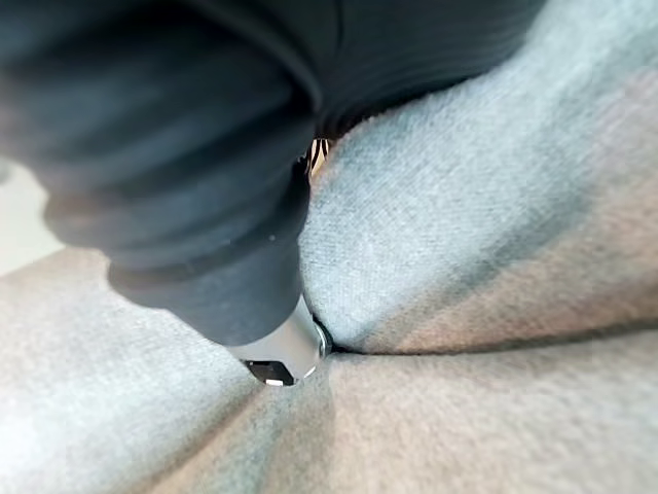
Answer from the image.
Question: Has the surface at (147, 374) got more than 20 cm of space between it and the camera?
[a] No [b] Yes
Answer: a

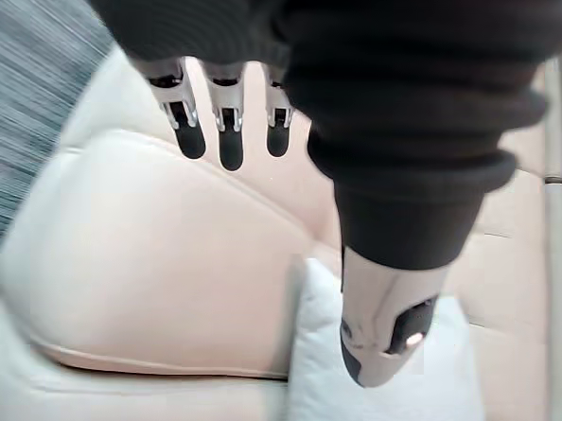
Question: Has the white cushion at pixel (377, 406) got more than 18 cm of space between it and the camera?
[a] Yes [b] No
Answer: a

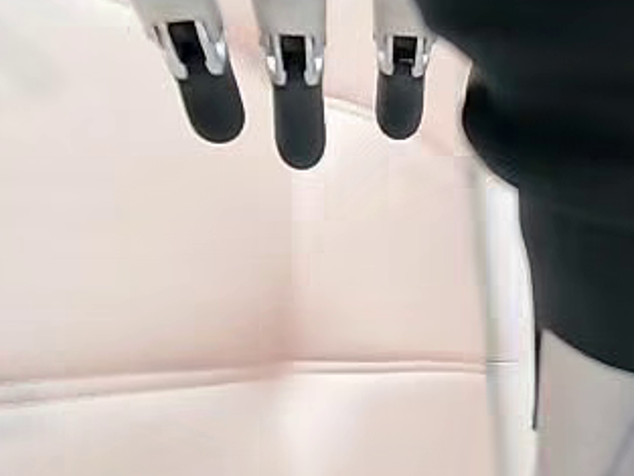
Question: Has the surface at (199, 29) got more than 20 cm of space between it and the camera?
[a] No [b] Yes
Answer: a

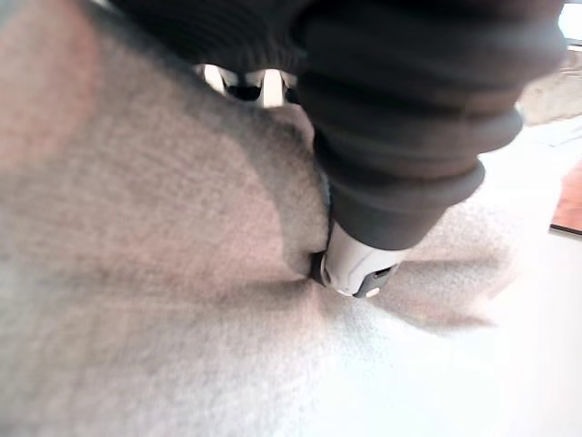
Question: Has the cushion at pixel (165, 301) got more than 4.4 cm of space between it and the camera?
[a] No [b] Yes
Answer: b

